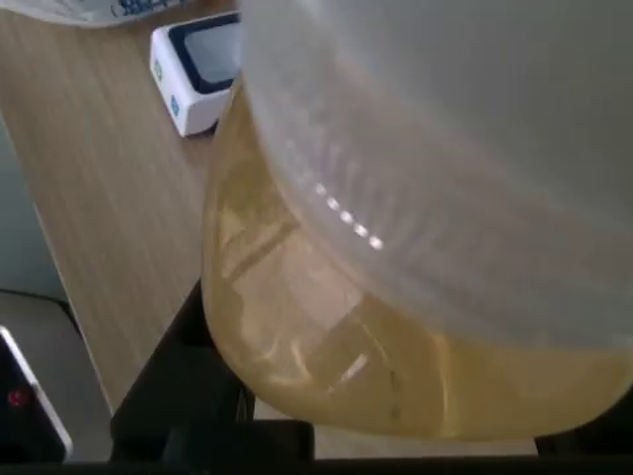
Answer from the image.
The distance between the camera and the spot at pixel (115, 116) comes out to 17.2in.
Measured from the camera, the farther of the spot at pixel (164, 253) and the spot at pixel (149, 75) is the spot at pixel (149, 75).
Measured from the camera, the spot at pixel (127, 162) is 16.6in away.
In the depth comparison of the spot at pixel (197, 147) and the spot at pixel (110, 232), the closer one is the spot at pixel (110, 232).
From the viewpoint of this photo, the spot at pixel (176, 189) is 16.7in away.
